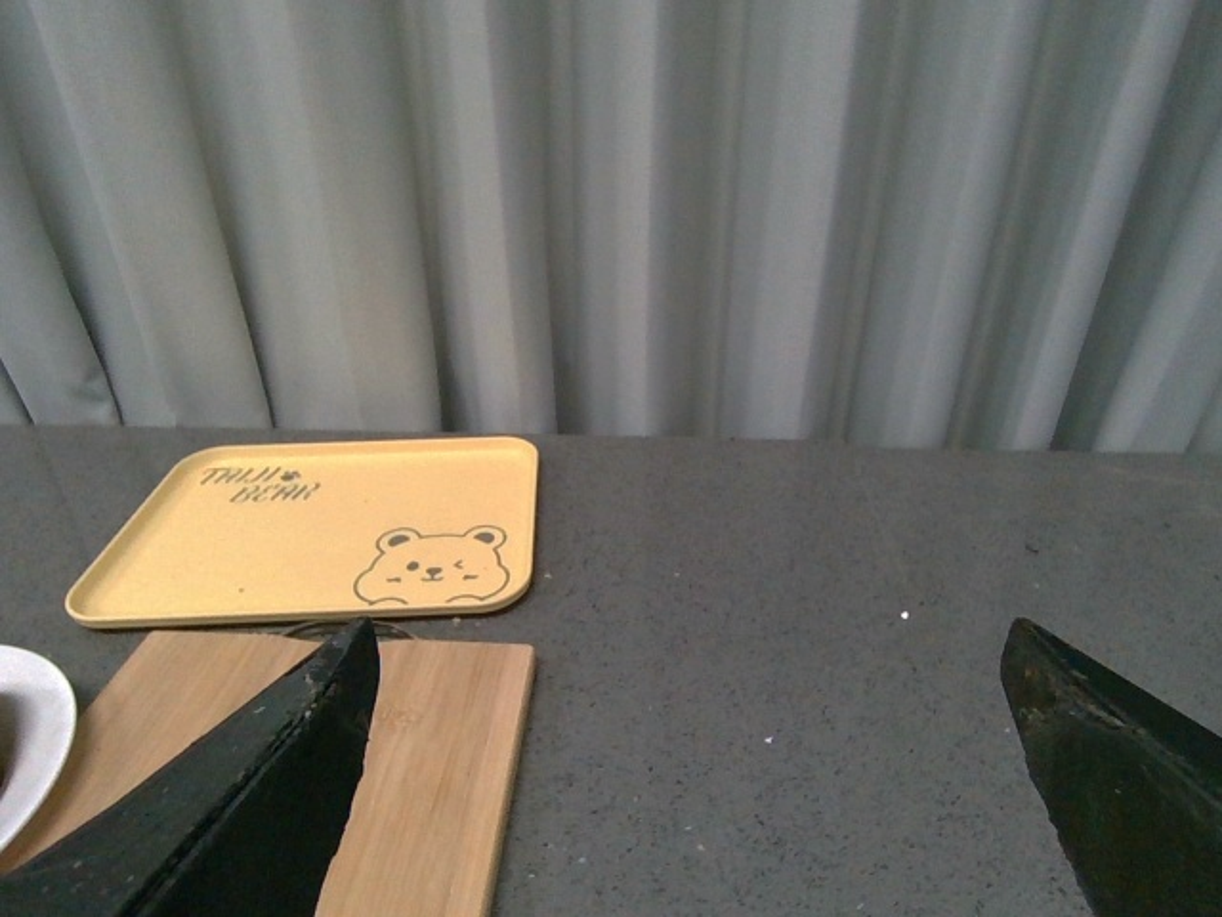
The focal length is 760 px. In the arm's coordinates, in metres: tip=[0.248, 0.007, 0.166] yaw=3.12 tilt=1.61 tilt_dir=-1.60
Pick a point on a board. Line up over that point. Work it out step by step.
Board: at (421, 765)
Spot straight below the gripper: below the picture
Offset right in the picture: about -0.107 m
Offset up in the picture: about 0.178 m
Picture right, in the arm's axes = (cos(yaw), sin(yaw)) = (cos(3.12), sin(3.12)) = (-1.000, 0.022)
Picture up, in the arm's axes = (-sin(yaw), cos(yaw)) = (-0.022, -1.000)
Move = offset right * picture right + offset up * picture up = -0.107 * (-1.000, 0.022) + 0.178 * (-0.022, -1.000) = (0.103, -0.180) m
Goal = tip + move = (0.248, 0.007) + (0.103, -0.180) = (0.351, -0.173) m
Distance to move = sqrt(0.103^2 + (-0.180)^2) = 0.207 m
Already lined up (within 0.02 m)? 0.207 >= 0.02, so no
